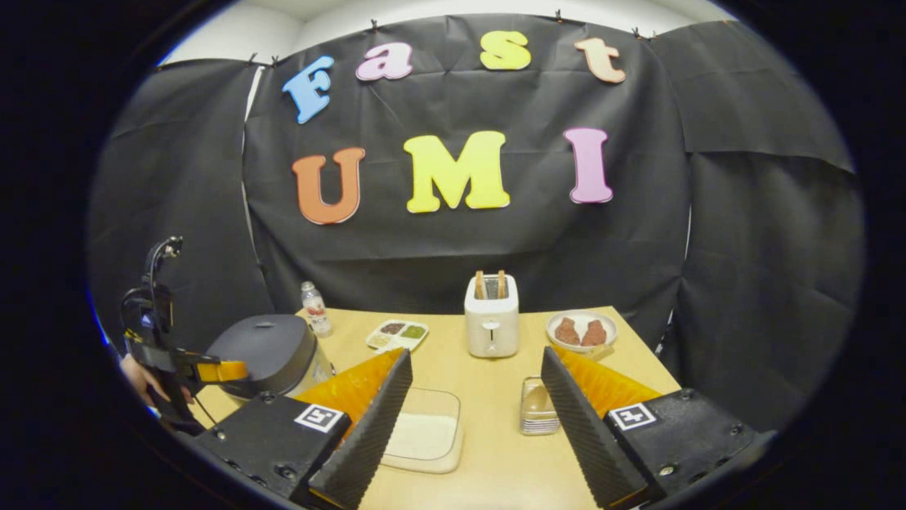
Set the gripper width for the white toaster: how wide is it? A rough figure will do. -> 5 inches.
Compute the depth of the small bottle in camera coordinates. A rough figure will do. -> 25 inches.
How far is the white toaster from me, looking through this camera? A rough figure will do. -> 22 inches.
